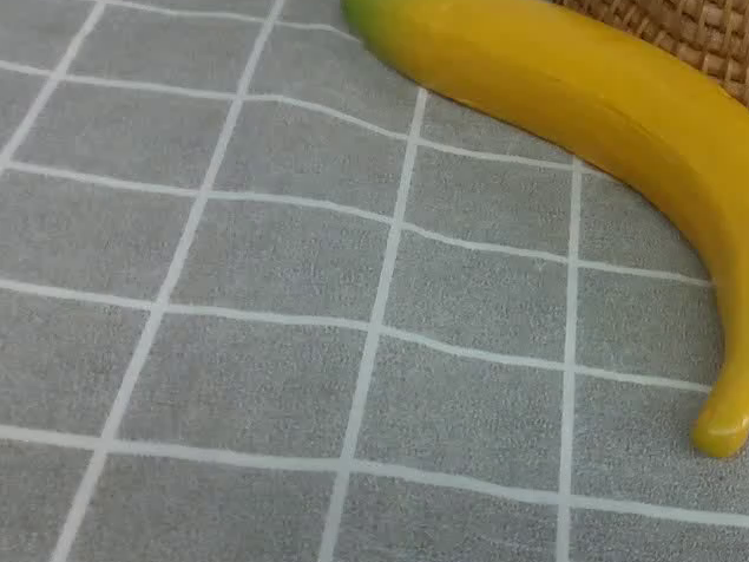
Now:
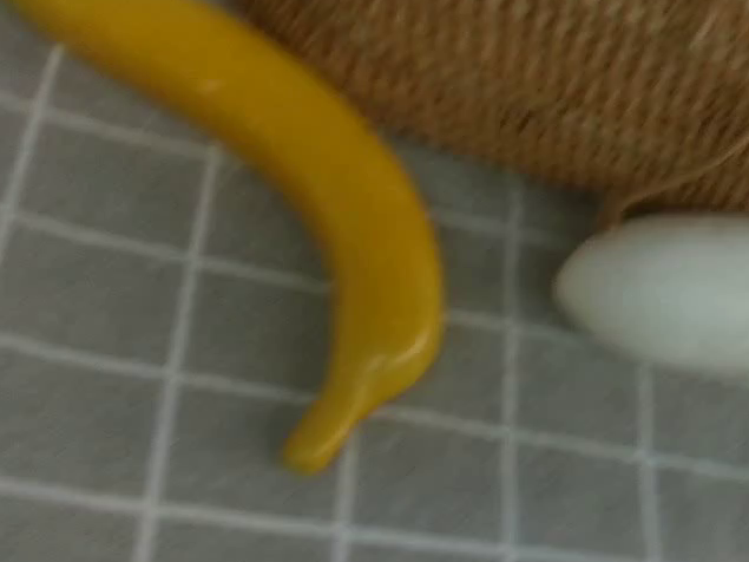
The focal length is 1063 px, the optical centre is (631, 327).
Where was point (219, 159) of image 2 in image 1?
[583, 173]
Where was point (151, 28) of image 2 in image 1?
[510, 41]
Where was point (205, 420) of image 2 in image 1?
[606, 412]
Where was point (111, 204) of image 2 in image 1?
[486, 216]
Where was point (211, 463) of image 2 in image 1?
[620, 452]
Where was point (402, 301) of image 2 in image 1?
out of view
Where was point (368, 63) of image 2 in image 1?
[716, 54]
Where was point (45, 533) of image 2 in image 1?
[468, 522]
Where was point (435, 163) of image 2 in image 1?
out of view
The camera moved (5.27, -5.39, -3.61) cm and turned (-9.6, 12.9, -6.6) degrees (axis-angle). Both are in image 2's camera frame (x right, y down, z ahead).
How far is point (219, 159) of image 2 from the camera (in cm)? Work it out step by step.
Same point in image 1: (583, 173)
Lens distortion: small
Corrected for the turn = (583, 173) rotated by (9.6, -12.9, 6.6) degrees = (360, -44)
Disparity in y = -44 - 159 = -203 px
Pixels from centre = -44 - 327 = -371 px
Depth = (focal length * move down - pixels from centre * move ahead) / disparity = (1063 * (-5.39) - (-371) * (-3.61)) / (-203) = (-5729.57 - 1339.31) / (-203) = -7068.88 / (-203) = 34.8 cm
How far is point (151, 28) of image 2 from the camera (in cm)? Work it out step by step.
Same point in image 1: (510, 41)
Lens distortion: small
Corrected for the turn = (510, 41) rotated by (9.6, -12.9, 6.6) degrees = (290, -211)
Disparity in y = -211 - 28 = -239 px
Pixels from centre = -211 - 327 = -538 px
Depth = (focal length * move down - pixels from centre * move ahead) / disparity = (1063 * (-5.39) - (-538) * (-3.61)) / (-239) = (-5729.57 - 1942.18) / (-239) = -7671.75 / (-239) = 32.1 cm
